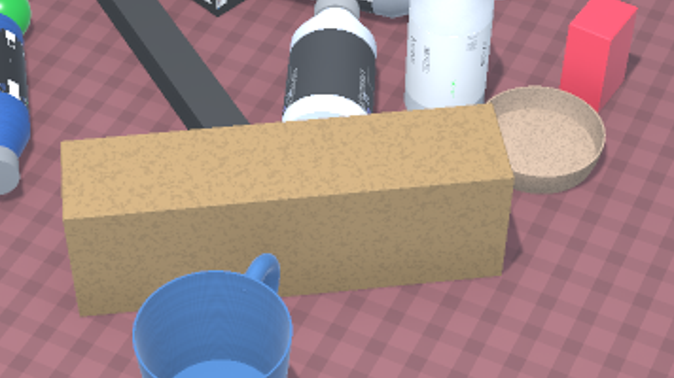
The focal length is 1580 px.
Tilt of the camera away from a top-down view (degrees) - 44 degrees
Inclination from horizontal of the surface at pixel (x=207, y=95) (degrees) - 0 degrees
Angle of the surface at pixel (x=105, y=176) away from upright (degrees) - 90 degrees
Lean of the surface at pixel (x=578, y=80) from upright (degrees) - 0 degrees
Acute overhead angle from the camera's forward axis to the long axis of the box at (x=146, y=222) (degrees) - 82 degrees
